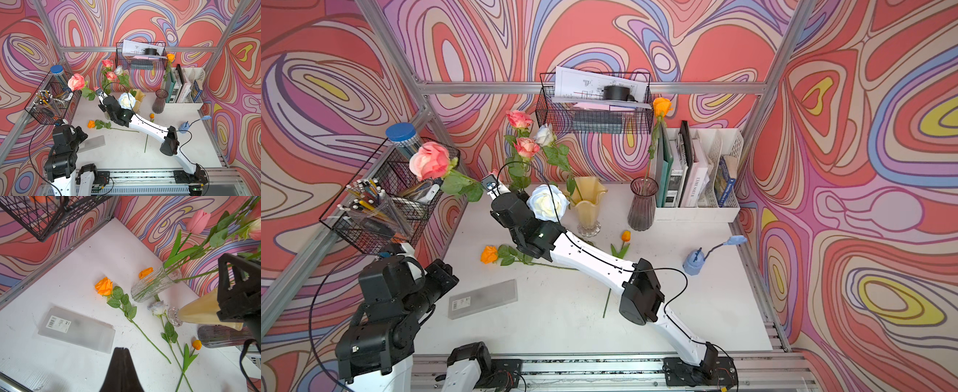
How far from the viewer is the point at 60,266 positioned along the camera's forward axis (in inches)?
14.41

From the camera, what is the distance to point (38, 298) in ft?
0.998

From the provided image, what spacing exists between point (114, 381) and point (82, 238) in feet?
1.753

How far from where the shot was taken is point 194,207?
19.37 inches

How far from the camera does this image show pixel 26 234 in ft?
0.837

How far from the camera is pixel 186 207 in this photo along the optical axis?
0.502m

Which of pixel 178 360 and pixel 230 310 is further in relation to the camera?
pixel 178 360

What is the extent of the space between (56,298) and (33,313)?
0.068 metres

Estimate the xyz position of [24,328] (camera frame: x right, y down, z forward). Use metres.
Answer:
(-0.285, 0.087, 0.268)

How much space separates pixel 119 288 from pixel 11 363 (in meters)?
0.347

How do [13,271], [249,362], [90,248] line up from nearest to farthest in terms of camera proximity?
1. [13,271]
2. [90,248]
3. [249,362]

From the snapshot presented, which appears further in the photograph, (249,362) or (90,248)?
(249,362)

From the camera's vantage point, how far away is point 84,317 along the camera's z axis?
35.1cm

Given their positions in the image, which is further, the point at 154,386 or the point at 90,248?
the point at 90,248

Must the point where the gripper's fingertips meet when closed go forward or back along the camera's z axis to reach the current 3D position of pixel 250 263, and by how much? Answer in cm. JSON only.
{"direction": "forward", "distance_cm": 7.9}

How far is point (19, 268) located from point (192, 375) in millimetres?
748

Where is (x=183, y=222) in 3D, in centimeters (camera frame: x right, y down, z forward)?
(24.9, -31.8, 54.4)

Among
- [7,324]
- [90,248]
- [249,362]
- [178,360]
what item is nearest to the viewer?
[7,324]

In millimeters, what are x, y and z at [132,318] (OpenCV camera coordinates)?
(5, 93, 444)

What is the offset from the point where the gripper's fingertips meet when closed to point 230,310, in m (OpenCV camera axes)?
(0.150, -0.027, 0.076)

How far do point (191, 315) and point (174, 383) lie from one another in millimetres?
254

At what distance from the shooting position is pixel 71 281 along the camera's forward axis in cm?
36.8

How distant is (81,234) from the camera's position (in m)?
0.498

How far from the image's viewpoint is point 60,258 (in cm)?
38.8

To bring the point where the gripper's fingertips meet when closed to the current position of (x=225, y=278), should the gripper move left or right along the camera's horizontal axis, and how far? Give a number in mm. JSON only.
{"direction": "right", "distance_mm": 170}

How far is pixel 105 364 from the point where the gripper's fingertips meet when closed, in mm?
302

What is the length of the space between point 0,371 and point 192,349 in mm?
680
